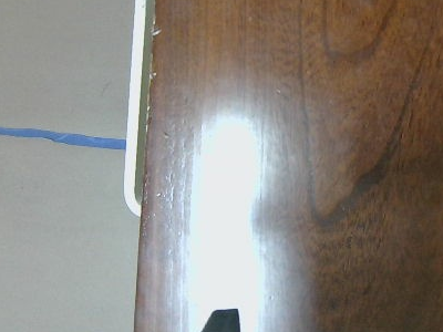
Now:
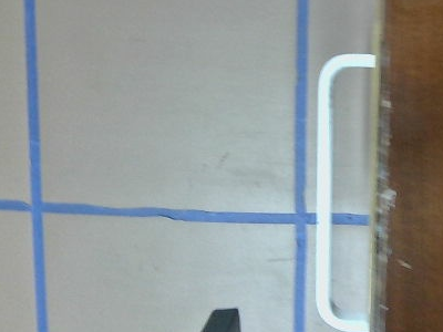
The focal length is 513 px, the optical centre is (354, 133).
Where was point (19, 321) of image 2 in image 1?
out of view
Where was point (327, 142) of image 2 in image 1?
hidden
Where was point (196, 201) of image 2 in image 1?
[77, 126]
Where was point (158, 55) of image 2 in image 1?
out of view
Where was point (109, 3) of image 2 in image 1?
out of view
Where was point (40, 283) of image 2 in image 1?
out of view
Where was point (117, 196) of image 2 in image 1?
[5, 115]
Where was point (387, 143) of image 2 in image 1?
[155, 20]
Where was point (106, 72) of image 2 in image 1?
out of view
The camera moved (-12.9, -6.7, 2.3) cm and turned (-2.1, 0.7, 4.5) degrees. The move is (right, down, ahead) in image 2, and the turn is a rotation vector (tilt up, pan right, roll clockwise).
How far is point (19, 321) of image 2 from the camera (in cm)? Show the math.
In image 1: out of view, so can't triangulate
Depth by eye ≈ 48.2 cm
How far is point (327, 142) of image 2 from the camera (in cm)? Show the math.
In image 1: hidden, so can't triangulate
Depth by eye ≈ 46.1 cm
